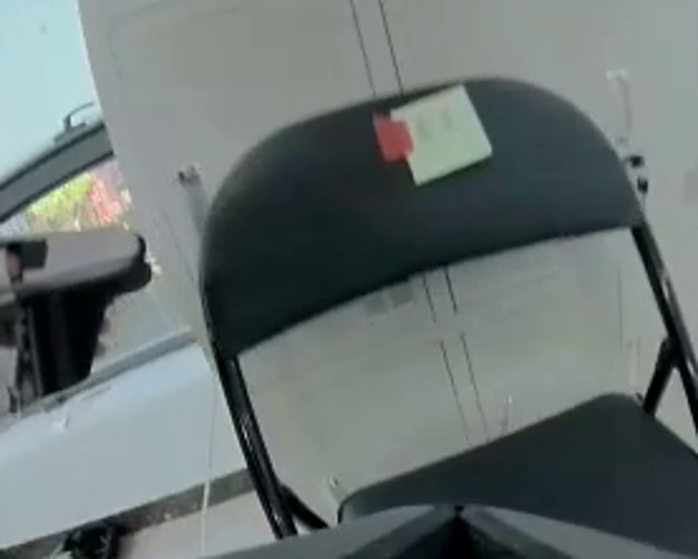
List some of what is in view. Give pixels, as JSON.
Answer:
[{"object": "seat", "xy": [618, 454]}]

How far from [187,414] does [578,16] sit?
1191 millimetres

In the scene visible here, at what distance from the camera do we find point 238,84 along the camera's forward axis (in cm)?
40.5

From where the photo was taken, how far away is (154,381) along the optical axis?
1068 mm

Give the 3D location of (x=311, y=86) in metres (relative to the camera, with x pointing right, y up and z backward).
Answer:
(-0.048, 0.210, -0.413)

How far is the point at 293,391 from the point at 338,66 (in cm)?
39.4

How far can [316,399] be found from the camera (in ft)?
1.648

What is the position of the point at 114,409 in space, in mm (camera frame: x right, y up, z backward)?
(-669, -337, -1008)

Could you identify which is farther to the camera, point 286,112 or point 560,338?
point 560,338

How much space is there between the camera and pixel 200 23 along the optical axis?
384mm

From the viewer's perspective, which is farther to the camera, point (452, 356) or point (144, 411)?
point (144, 411)

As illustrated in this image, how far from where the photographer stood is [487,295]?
0.495 meters

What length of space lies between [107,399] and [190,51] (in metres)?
1.073

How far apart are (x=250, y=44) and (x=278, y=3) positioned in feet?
0.174

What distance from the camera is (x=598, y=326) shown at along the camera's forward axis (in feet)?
1.741

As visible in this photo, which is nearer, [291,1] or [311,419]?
[291,1]

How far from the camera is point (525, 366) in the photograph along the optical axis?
0.529 meters

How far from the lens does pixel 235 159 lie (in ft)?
1.390
